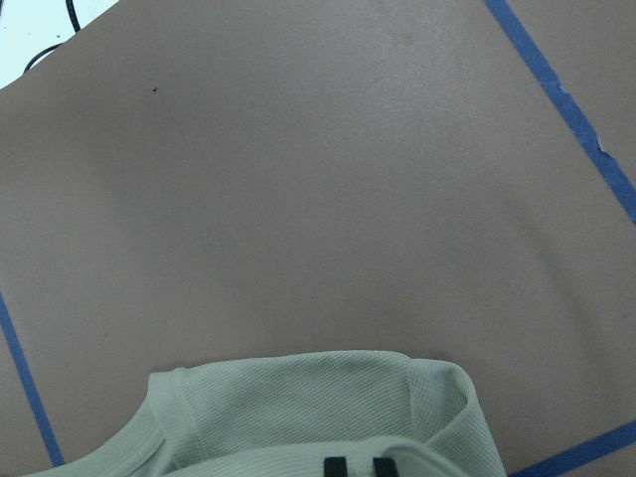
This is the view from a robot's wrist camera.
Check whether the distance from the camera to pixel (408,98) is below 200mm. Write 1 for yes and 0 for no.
0

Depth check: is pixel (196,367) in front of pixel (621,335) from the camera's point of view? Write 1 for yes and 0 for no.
0

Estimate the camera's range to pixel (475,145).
269mm.

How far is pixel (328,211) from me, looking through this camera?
286mm.

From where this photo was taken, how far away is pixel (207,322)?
302mm.

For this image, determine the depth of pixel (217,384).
293mm.

